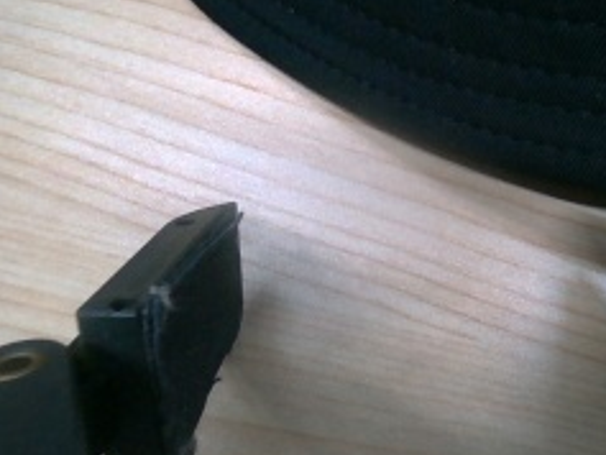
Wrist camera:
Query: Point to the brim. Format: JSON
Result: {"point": [548, 54]}
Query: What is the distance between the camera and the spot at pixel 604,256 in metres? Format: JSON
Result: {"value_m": 0.11}
